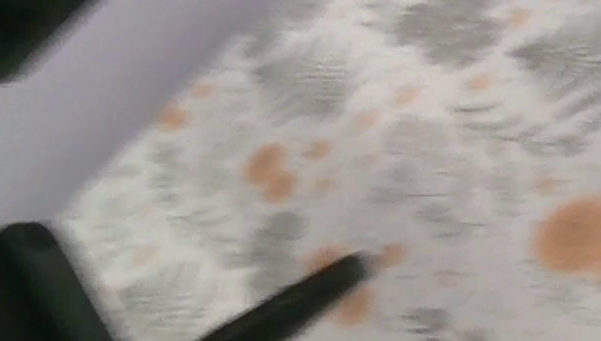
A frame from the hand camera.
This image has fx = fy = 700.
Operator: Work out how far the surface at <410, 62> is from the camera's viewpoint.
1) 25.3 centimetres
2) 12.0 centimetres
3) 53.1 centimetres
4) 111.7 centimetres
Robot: 3) 53.1 centimetres
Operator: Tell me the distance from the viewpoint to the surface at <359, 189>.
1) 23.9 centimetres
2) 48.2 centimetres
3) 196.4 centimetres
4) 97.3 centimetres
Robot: 2) 48.2 centimetres
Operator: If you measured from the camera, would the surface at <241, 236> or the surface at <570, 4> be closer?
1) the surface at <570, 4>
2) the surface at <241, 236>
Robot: 1) the surface at <570, 4>
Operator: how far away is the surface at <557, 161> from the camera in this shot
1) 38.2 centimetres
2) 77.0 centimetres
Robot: 1) 38.2 centimetres
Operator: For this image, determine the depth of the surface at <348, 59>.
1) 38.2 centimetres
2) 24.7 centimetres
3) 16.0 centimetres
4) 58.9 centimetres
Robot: 4) 58.9 centimetres
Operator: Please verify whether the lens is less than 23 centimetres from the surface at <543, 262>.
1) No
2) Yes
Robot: 1) No
